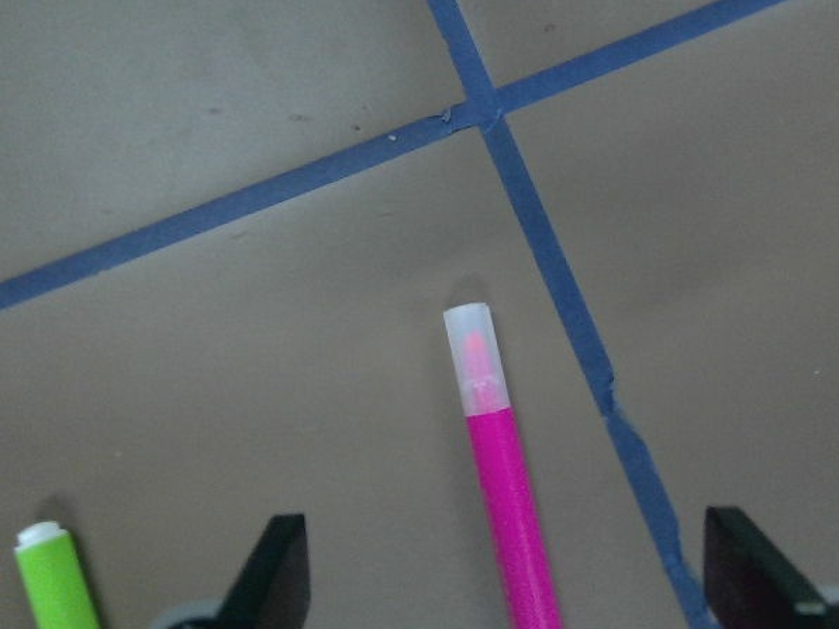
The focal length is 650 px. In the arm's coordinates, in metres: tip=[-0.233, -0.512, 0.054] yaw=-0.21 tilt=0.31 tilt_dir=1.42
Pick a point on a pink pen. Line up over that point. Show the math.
Pink pen: pixel (521, 555)
Where the gripper would land: (495, 505)
Error right in the picture ≈ 0.008 m
Error up in the picture ≈ -0.016 m
Picture right, in the arm's axes = (cos(yaw), sin(yaw)) = (cos(-0.21), sin(-0.21)) = (0.978, -0.208)
Picture up, in the arm's axes = (-sin(yaw), cos(yaw)) = (0.208, 0.978)
Move = error right * picture right + error up * picture up = 0.008 * (0.978, -0.208) + (-0.016) * (0.208, 0.978) = (0.004, -0.017) m
Goal = tip + move = (-0.233, -0.512) + (0.004, -0.017) = (-0.229, -0.529) m
Distance to move = sqrt(0.004^2 + (-0.017)^2) = 0.017 m
Lined up before moving (within 0.02 m)? 0.017 < 0.02, so yes
